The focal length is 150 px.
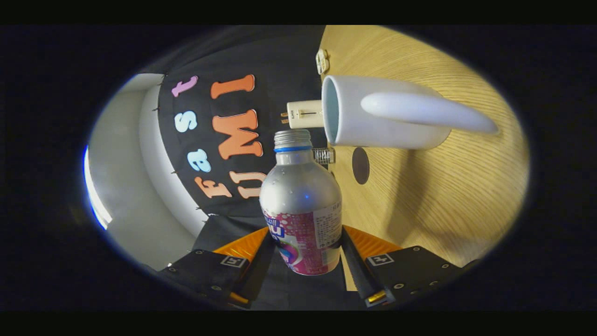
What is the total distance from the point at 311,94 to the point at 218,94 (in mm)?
568

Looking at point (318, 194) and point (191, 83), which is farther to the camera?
point (191, 83)

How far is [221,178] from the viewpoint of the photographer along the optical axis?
1109mm

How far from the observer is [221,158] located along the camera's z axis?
99.9 centimetres

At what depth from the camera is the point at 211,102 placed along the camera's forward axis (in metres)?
0.737

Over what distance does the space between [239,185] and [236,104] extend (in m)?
0.708

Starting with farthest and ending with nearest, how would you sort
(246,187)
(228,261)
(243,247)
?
1. (246,187)
2. (243,247)
3. (228,261)

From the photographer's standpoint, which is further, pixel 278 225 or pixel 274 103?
pixel 274 103

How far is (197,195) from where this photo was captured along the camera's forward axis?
3.978ft

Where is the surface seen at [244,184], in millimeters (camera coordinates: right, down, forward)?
(-459, 89, 1149)

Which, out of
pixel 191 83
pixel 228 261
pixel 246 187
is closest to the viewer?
pixel 228 261

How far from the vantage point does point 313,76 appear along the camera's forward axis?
0.689 m

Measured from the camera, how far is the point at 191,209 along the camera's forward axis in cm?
145.9

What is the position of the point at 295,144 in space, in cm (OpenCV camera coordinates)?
(-0.5, -2.3, 10.2)

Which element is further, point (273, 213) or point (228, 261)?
point (273, 213)

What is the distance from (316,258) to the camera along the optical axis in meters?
0.111

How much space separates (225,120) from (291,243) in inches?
38.35

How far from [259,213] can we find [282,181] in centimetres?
137.3

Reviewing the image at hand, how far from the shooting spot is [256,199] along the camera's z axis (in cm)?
125.5

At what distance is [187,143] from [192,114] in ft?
0.879

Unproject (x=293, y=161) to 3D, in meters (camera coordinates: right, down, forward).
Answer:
(-0.006, -0.010, 0.105)

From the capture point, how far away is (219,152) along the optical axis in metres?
0.969

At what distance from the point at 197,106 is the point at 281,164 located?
1.053 metres
